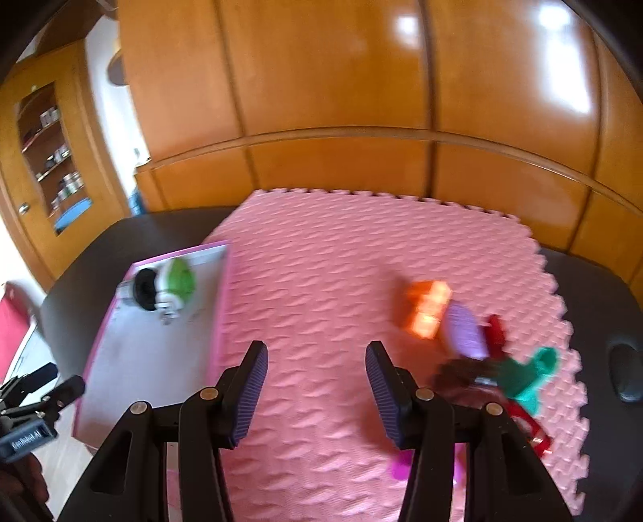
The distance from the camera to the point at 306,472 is 152 mm.
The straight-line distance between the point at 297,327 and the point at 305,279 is 71 mm.
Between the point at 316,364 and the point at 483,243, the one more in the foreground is the point at 316,364.
